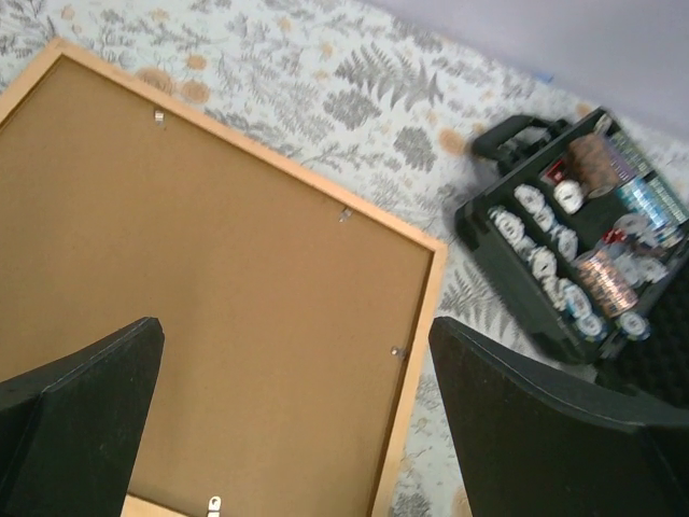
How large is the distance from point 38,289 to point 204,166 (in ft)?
0.591

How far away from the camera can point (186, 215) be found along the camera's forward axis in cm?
41.1

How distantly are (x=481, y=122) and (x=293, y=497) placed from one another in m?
0.510

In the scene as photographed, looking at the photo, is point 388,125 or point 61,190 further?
point 388,125

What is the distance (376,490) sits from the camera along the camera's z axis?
0.396 metres

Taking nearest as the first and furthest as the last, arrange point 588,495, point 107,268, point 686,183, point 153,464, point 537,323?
point 588,495 < point 153,464 < point 107,268 < point 537,323 < point 686,183

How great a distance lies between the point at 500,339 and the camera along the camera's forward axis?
1.703ft

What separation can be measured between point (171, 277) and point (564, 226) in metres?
0.438

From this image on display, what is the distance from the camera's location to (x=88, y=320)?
1.141 feet

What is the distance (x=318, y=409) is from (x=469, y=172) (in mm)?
353

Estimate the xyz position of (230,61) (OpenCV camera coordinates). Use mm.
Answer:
(-124, -213, 494)

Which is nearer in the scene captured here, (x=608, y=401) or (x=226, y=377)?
(x=608, y=401)

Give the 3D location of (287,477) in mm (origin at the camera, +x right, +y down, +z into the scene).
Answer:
(-47, 180, 374)

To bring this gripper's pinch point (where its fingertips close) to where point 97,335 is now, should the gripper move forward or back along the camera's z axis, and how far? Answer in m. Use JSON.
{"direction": "forward", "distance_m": 0.199}

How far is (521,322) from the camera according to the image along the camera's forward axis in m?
0.532

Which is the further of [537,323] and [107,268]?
[537,323]

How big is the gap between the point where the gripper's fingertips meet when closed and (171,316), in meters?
0.264

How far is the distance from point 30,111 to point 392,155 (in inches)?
14.48

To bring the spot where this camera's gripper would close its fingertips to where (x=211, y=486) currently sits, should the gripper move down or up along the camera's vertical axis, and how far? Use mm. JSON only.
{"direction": "down", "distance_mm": 155}

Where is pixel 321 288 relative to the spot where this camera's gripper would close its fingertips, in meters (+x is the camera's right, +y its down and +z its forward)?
(-0.008, 0.008, 0.297)

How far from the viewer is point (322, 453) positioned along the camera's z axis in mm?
392

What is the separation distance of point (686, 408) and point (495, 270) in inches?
8.58

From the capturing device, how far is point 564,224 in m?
0.555

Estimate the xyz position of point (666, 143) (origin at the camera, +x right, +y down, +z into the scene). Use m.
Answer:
(0.536, -0.191, 0.816)

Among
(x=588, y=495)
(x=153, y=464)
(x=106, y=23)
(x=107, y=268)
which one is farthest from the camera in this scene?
(x=106, y=23)

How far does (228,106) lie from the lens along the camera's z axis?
473mm

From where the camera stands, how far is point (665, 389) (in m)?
0.488
